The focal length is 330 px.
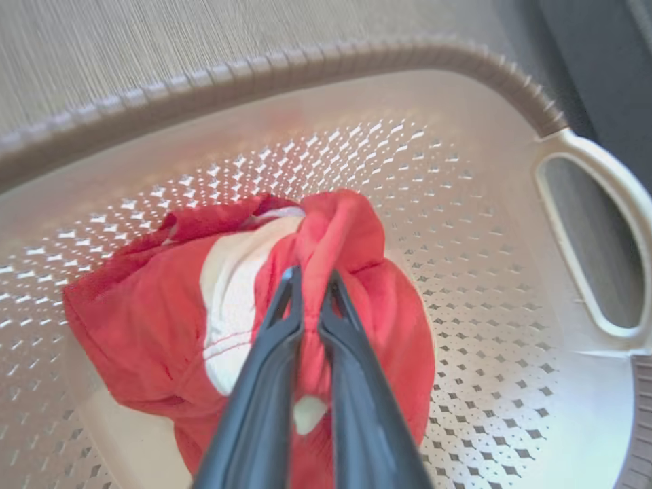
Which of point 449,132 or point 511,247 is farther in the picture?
point 511,247

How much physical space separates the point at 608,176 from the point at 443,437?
191mm

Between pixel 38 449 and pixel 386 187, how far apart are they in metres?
0.241

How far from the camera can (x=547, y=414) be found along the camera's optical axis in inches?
7.59

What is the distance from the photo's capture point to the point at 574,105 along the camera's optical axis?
335mm

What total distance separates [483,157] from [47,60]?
0.314m

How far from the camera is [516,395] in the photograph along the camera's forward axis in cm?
21.1

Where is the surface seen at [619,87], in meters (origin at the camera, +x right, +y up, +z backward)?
(0.264, 0.141, -0.286)

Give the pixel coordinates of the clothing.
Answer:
[148,318]

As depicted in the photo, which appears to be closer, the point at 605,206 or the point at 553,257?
the point at 553,257

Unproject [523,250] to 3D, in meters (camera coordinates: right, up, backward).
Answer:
(0.113, -0.003, -0.190)

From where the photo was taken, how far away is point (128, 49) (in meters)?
0.255

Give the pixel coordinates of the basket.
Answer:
[297, 75]

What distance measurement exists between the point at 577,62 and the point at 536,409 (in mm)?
317

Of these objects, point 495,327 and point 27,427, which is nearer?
point 27,427

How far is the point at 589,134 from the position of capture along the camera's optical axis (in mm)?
335

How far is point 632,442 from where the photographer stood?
0.517 ft

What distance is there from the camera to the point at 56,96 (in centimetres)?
23.6

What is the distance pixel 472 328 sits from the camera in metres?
0.241
